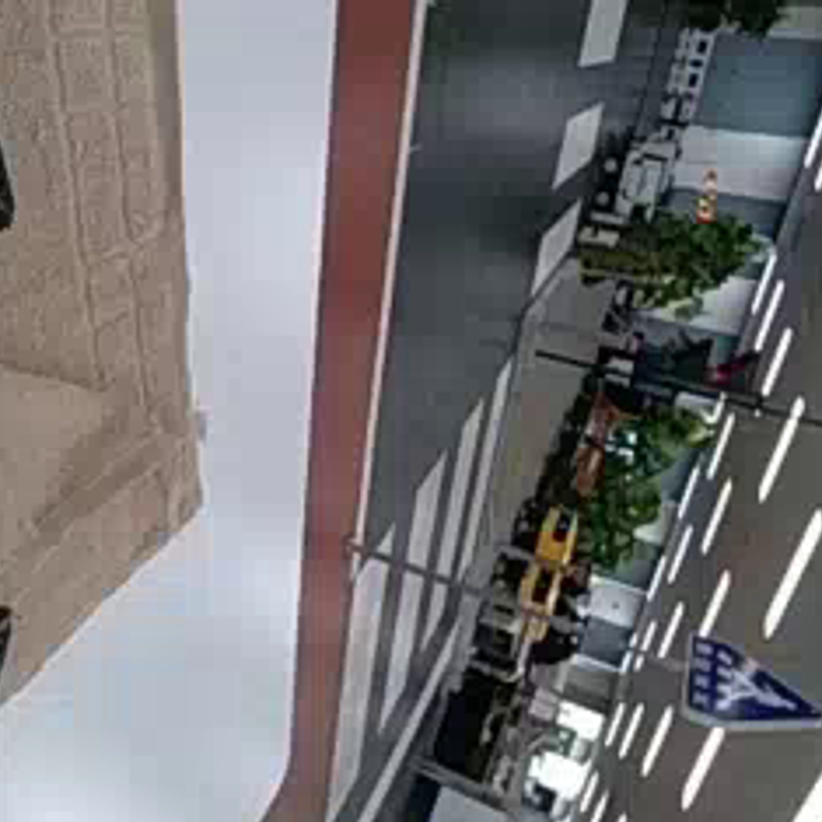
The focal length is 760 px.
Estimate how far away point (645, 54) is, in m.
9.255
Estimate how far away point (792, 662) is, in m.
5.787
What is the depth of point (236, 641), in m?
0.609
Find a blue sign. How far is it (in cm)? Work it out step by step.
Location: (739, 697)
Opposite edges: (687, 679), (798, 695)
Span in pixels = sqrt((798 - 687)**2 + (695 - 679)**2) = 112 px
Real span ~ 42.5 cm
Distance = focal length * real span / span in pixels = 760 * 42.5 / 112 = 288.4 cm
